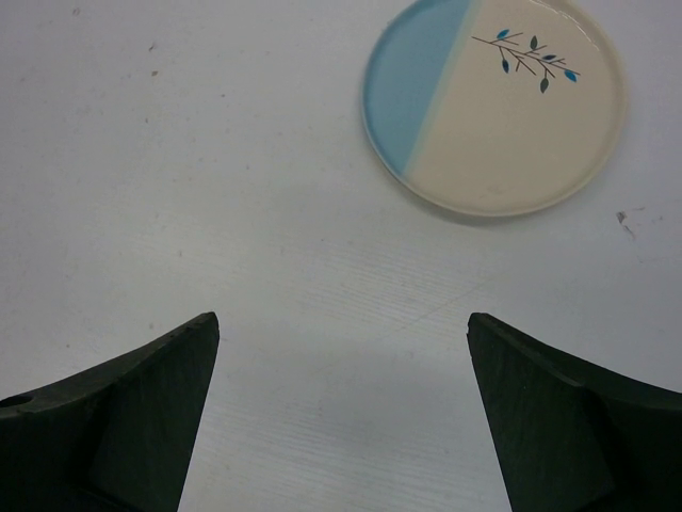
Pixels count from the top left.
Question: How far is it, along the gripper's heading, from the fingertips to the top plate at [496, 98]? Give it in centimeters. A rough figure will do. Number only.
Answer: 26

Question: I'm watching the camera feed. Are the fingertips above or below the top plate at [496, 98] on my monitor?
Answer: below

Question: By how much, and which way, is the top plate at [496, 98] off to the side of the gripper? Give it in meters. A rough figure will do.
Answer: 0.13 to the right

